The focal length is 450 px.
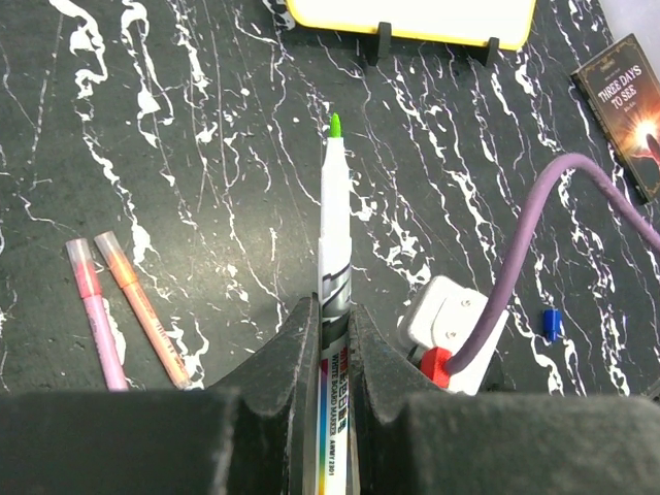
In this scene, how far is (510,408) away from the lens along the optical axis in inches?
1.28

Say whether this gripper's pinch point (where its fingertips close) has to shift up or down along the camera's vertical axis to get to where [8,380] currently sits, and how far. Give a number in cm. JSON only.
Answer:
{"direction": "down", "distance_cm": 6.1}

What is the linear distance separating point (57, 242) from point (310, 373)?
0.275 meters

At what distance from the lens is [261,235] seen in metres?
0.361

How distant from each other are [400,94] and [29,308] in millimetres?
369

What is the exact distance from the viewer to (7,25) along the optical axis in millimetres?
312

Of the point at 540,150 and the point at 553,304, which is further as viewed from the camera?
the point at 540,150

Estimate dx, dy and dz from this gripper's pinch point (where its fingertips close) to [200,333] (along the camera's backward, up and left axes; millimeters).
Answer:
(-177, -43, 95)

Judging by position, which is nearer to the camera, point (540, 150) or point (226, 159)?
point (226, 159)

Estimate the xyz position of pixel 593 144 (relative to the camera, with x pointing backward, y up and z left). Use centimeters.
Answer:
(-58.1, 13.6, -35.0)

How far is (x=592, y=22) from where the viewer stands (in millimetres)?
637

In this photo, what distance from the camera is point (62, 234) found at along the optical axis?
0.988ft

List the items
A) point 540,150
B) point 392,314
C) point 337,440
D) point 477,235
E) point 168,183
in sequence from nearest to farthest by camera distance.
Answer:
point 337,440, point 168,183, point 392,314, point 477,235, point 540,150

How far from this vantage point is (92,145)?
0.320m

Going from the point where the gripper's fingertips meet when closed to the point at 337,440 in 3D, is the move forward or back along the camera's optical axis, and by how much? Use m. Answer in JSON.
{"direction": "back", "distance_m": 0.025}

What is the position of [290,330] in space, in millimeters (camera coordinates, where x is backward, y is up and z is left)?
(-110, -20, 10)

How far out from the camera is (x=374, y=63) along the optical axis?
438mm

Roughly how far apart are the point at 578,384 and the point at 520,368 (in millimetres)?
90

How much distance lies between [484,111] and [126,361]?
43.7cm

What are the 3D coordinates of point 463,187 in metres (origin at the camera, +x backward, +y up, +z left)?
(-0.466, 0.063, -0.141)

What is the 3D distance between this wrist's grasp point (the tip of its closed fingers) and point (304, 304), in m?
0.020

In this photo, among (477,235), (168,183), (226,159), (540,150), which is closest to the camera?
(168,183)

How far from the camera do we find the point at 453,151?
18.46 inches

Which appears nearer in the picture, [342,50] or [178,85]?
[178,85]

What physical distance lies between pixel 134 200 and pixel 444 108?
32.6cm

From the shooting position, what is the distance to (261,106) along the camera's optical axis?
38.3 centimetres

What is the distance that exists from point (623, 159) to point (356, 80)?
0.409m
